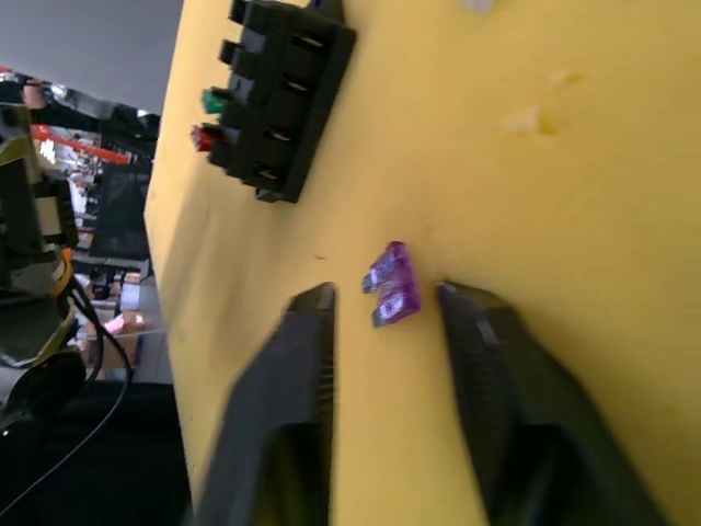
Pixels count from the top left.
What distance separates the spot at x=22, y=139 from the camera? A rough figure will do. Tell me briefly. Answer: Along the camera's viewing axis, the spot at x=22, y=139 is 19 centimetres out.
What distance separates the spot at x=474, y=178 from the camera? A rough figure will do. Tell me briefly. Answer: Along the camera's viewing axis, the spot at x=474, y=178 is 9 centimetres out.
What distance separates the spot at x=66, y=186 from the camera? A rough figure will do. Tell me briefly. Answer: Along the camera's viewing axis, the spot at x=66, y=186 is 21 centimetres out.
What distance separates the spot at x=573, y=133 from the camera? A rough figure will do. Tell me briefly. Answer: Along the camera's viewing axis, the spot at x=573, y=133 is 8 centimetres out.
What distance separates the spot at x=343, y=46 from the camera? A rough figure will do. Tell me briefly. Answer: Along the camera's viewing axis, the spot at x=343, y=46 is 14 centimetres out.
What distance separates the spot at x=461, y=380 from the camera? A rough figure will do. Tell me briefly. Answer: Along the camera's viewing axis, the spot at x=461, y=380 is 8 centimetres out.
